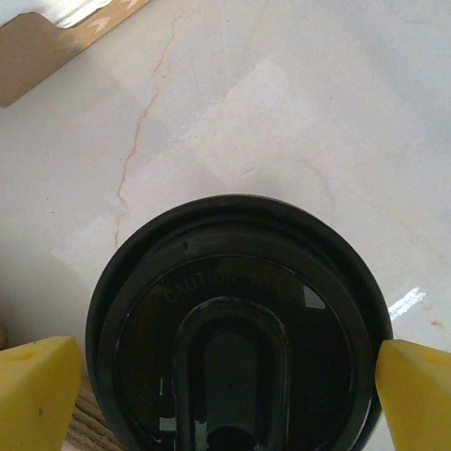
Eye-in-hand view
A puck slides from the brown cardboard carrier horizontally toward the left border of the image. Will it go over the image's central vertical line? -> no
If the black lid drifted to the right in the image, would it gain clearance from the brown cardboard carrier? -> yes
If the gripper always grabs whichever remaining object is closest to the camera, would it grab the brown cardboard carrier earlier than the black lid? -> no
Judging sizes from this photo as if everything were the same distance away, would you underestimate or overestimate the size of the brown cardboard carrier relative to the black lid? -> underestimate
